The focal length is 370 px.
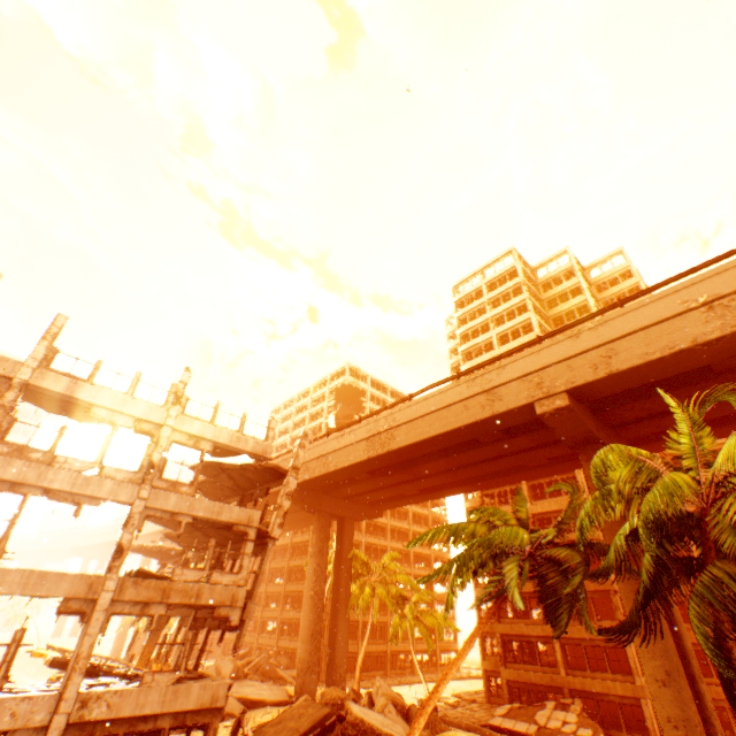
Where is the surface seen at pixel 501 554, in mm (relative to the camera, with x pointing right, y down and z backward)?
(4704, 6562, -12922)

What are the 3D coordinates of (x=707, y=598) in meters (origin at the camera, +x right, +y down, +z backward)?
(7.24, 4.91, -7.84)

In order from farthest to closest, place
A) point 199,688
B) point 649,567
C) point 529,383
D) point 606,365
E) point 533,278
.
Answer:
point 533,278, point 529,383, point 606,365, point 199,688, point 649,567

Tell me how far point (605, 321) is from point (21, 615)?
263 ft

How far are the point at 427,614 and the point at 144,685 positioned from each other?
22.9 metres

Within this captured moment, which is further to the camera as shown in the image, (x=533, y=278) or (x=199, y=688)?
(x=533, y=278)

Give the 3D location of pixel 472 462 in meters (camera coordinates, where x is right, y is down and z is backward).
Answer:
(7.73, 7.05, -27.34)

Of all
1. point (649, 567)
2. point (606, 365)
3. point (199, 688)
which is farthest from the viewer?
point (606, 365)

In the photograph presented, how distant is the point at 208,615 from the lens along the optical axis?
17188 millimetres

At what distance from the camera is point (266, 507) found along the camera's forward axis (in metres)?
19.5

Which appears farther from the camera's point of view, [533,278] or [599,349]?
[533,278]

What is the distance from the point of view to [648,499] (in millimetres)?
8539

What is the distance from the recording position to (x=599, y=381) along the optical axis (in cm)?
1730

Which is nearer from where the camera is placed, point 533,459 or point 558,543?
point 558,543

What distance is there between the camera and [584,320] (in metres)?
18.7

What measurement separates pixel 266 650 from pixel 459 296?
159 ft

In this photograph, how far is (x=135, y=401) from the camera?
1510 centimetres

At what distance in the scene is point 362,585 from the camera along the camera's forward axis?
3288 centimetres

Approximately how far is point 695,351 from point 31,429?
9048cm

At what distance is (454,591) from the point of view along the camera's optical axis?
13633 mm

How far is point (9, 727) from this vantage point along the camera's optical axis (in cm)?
985

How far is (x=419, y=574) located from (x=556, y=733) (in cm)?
3338

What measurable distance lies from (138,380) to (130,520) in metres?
5.63
